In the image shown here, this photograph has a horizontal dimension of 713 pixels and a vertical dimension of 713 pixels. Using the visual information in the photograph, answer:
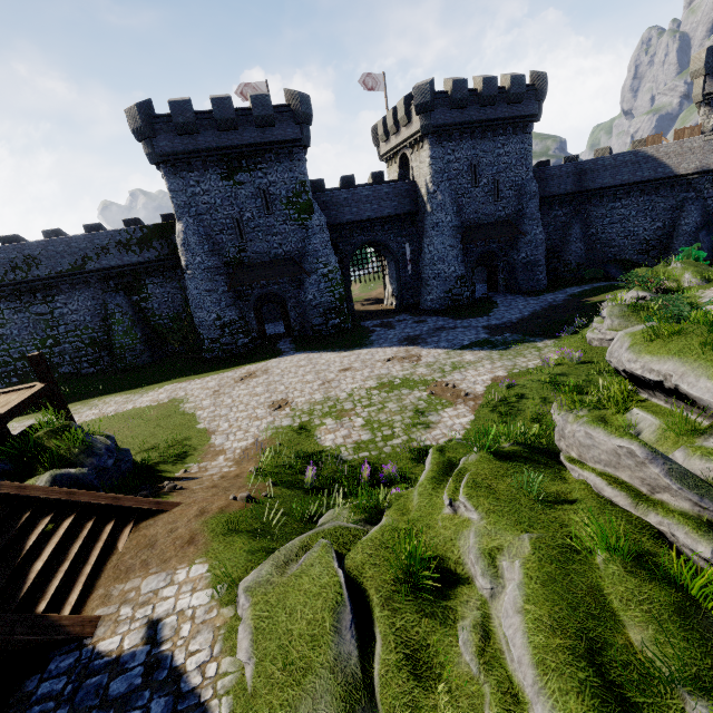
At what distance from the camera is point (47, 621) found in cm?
562

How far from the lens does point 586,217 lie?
34.6 m

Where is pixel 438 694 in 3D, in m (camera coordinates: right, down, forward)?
(0.96, 3.95, 4.17)

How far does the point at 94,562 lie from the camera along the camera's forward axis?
22.7ft

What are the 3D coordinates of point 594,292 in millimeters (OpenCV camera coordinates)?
(19328, -5205, 28969)

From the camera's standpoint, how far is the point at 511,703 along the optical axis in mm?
3893

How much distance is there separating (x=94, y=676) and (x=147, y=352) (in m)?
27.6

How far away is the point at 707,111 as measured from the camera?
1176 inches

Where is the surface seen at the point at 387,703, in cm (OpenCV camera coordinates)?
(36, 403, 414)

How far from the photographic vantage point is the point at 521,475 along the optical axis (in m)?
6.82

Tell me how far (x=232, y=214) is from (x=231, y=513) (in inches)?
919

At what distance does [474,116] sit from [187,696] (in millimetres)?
35140

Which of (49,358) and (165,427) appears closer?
(165,427)

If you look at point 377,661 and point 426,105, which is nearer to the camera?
point 377,661

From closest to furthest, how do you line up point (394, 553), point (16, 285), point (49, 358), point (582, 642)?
point (582, 642)
point (394, 553)
point (16, 285)
point (49, 358)

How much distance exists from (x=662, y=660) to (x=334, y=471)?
9.03m

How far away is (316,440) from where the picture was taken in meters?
13.7

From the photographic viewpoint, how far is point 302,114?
968 inches

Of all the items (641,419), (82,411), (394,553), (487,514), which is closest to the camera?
(394,553)

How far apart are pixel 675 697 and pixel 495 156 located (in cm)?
3454

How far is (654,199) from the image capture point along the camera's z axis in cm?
3089

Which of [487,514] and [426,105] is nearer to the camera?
[487,514]

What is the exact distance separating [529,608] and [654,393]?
27.4 feet
